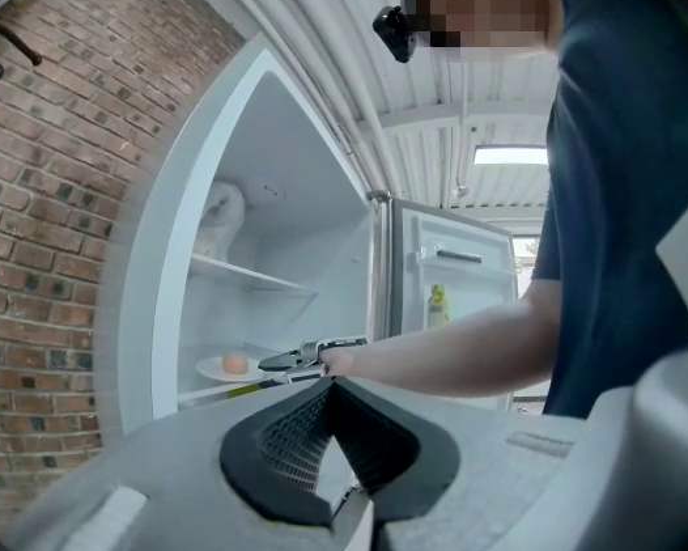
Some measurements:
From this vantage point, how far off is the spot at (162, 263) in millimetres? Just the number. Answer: 98
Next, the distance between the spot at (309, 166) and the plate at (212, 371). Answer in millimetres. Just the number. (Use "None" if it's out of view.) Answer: 439
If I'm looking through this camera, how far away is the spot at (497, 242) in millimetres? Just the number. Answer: 566
